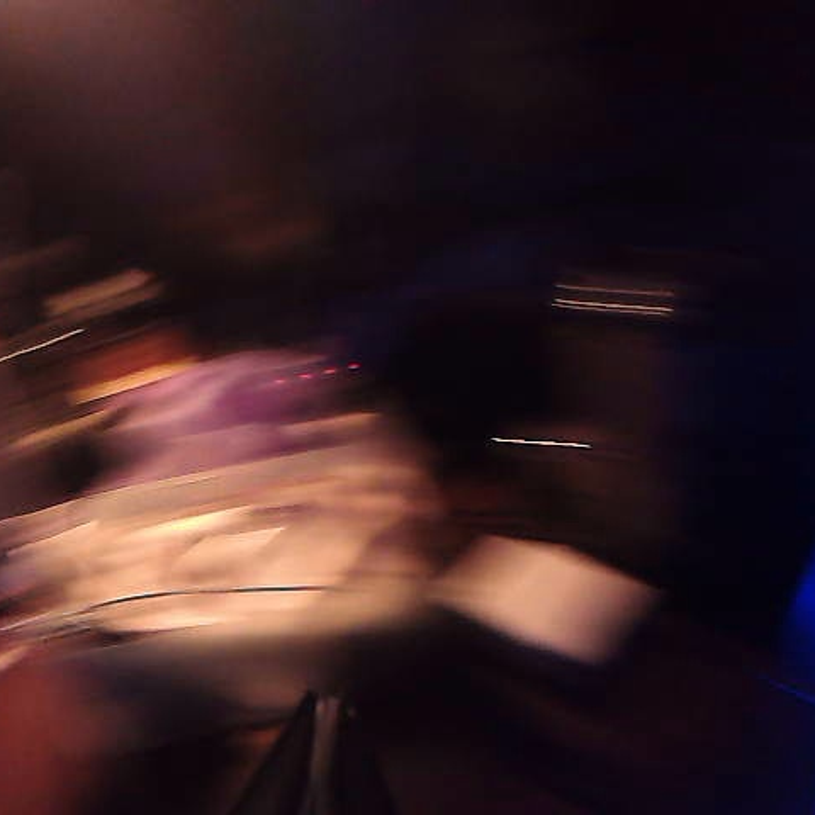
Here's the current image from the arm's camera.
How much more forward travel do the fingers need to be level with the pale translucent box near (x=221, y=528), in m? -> 0.327 metres
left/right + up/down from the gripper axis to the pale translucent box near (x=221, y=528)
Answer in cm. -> 11.5 centimetres to the left / 25.4 centimetres down
